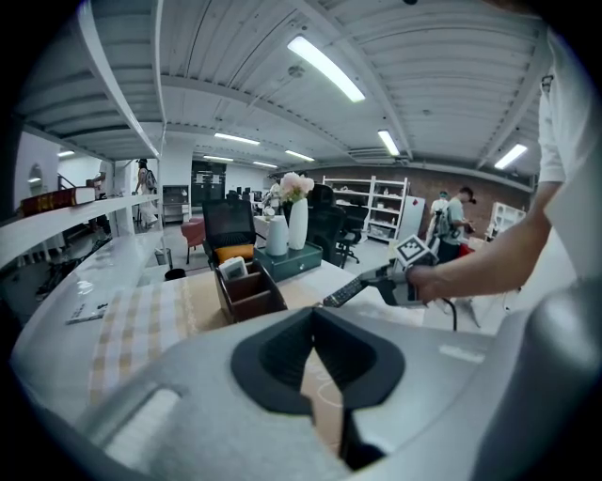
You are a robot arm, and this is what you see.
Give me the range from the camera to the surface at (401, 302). ~10.1 inches
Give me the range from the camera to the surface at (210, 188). ~183.5 inches
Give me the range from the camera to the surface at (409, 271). ~10.6 inches
